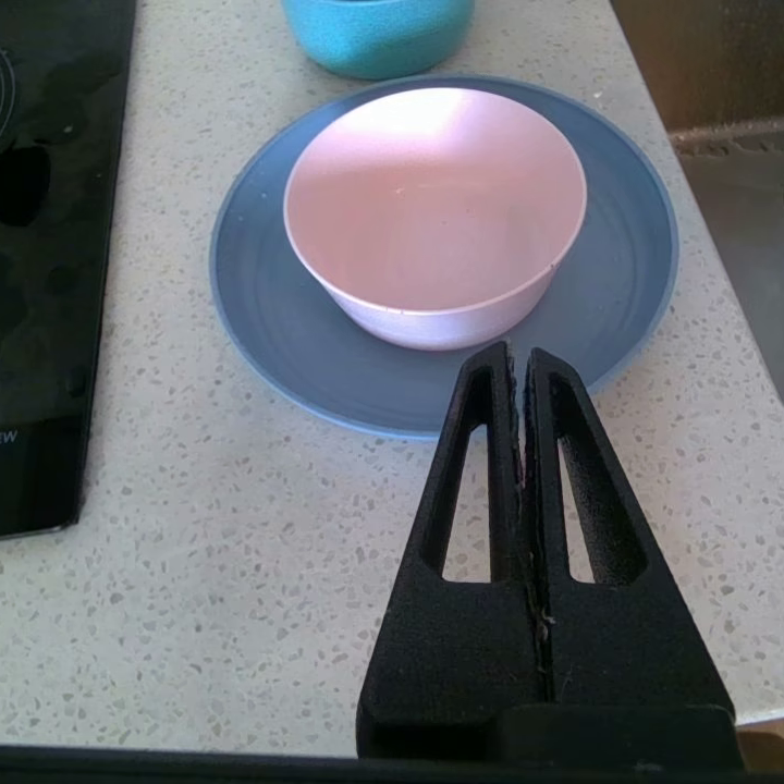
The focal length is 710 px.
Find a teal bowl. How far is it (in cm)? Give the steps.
Pixel: (375, 39)
Endpoints: (296, 39), (462, 39)
Apparent size = 462 - 296 = 166 px
Actual size ≈ 8.6 cm
Depth = focal length × actual size / apparent size = 710 × 8.6 / 166 = 36.8 cm
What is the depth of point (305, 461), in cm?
27.1
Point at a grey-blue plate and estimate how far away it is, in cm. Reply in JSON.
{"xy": [375, 384], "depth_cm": 26.5}
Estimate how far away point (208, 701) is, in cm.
23.2
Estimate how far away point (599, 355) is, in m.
0.27
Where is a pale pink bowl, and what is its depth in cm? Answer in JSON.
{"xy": [437, 178], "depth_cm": 30.6}
